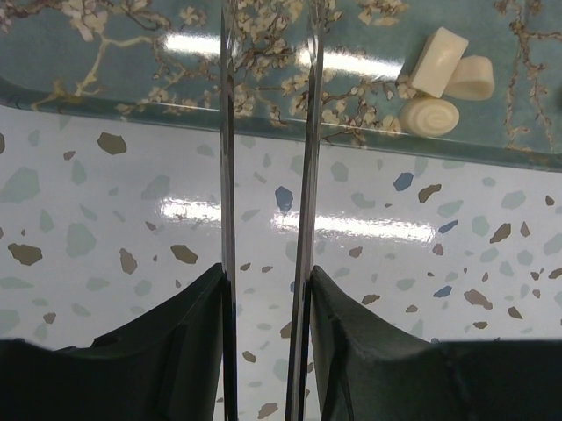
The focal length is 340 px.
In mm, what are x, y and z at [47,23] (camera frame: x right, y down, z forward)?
(-142, -113, 201)

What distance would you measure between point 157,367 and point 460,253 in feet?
0.875

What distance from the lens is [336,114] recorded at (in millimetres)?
229

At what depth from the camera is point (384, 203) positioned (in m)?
0.255

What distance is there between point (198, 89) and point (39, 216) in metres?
0.144

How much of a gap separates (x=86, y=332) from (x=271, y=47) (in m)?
0.255

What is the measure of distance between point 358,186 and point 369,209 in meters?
0.020

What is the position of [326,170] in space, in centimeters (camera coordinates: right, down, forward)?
(2.8, -3.0, 24.5)

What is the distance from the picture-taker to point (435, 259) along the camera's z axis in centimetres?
27.3

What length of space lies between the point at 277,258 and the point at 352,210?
6.8cm

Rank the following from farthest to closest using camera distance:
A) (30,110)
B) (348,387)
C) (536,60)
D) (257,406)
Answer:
1. (257,406)
2. (536,60)
3. (30,110)
4. (348,387)

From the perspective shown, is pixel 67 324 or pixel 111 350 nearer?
pixel 111 350

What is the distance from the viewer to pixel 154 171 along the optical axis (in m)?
0.236

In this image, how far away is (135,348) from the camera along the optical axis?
0.065 metres

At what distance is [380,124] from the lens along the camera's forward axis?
233 mm

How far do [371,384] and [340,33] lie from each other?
21.5 cm

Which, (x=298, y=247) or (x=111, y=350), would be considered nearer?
(x=111, y=350)

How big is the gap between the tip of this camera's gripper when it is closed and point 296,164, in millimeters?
112

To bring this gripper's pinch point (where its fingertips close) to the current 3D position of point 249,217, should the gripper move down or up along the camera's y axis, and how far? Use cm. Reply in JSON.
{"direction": "up", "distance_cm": 2.2}

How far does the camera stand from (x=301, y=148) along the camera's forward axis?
23.9cm

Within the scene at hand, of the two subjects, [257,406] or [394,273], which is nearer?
[394,273]

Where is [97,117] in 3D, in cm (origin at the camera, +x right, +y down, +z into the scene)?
(-11.4, -5.7, 20.4)

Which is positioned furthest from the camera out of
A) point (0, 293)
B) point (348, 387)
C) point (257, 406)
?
point (257, 406)

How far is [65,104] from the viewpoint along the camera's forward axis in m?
0.205

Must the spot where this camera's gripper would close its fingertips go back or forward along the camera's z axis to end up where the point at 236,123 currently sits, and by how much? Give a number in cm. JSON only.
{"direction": "forward", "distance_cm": 7.1}

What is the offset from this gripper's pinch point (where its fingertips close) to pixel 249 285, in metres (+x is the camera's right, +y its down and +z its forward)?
(-0.021, 0.032, 0.119)

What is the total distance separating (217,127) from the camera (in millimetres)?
218
